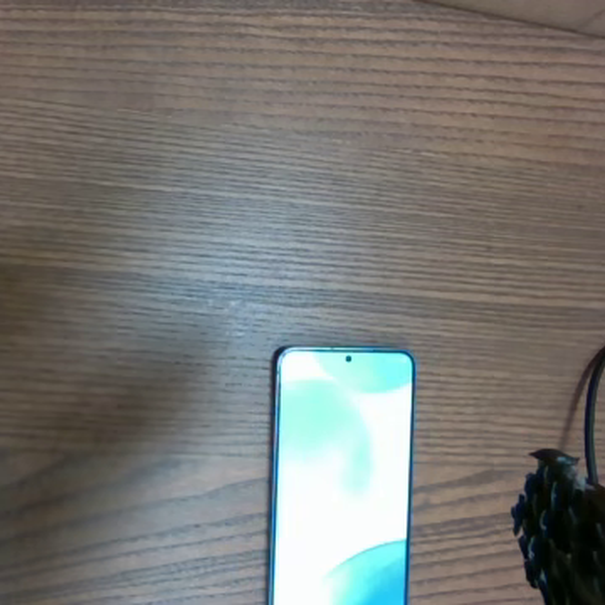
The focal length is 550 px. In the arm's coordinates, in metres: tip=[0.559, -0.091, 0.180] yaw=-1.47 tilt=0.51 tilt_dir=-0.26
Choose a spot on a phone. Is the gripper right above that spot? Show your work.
Phone: pixel (343, 387)
Going straight down, the gripper lands at: (153, 377)
Error right in the picture ≈ 0.096 m
Error up in the picture ≈ -0.006 m
Picture right, in the arm's axes = (cos(yaw), sin(yaw)) = (cos(-1.47), sin(-1.47)) = (0.101, -0.995)
Picture up, in the arm's axes = (-sin(yaw), cos(yaw)) = (0.995, 0.101)
Move = error right × picture right + error up × picture up = 0.096 × (0.101, -0.995) + (-0.006) × (0.995, 0.101) = (0.004, -0.096) m
Goal = tip + move = (0.559, -0.091) + (0.004, -0.096) = (0.563, -0.187) m
Length of the move = √(0.004² + (-0.096)²) = 0.096 m
Lined up (within 0.02 m)? 0.096 ≥ 0.02, so no
